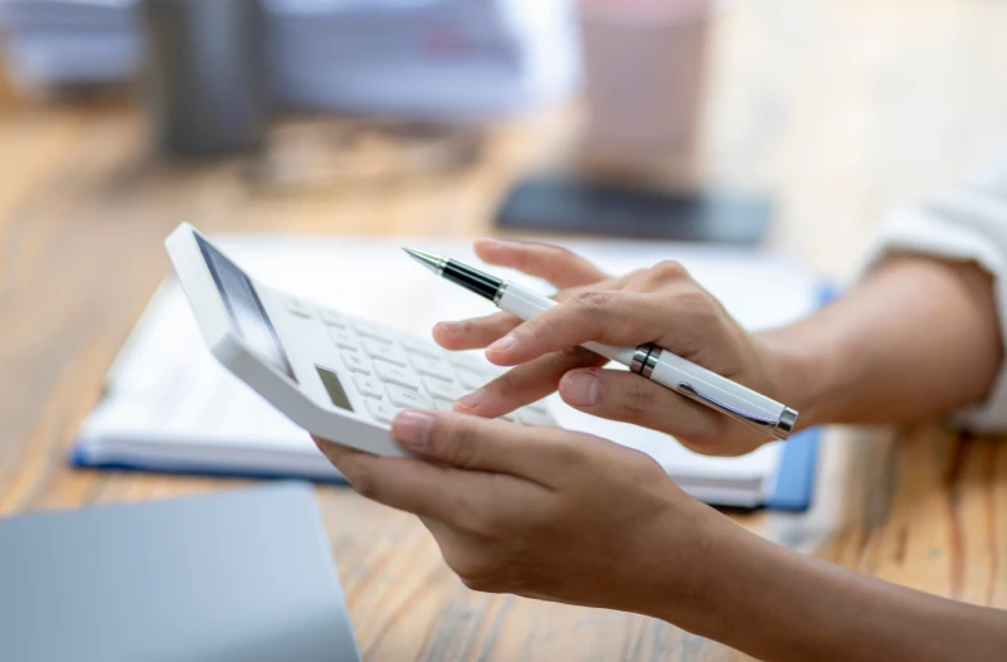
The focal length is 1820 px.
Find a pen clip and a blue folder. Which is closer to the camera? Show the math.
Pen clip: pixel (728, 408), depth ~ 59.4 cm
Blue folder: pixel (781, 499), depth ~ 68.6 cm
Compare the depths: 59.4 < 68.6
Closer to the camera: pen clip
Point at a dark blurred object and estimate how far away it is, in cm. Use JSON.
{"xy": [632, 212], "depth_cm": 93.1}
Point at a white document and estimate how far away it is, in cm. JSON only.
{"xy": [412, 301], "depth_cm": 82.0}
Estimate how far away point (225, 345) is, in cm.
52.4
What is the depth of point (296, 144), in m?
1.015
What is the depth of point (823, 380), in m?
0.674
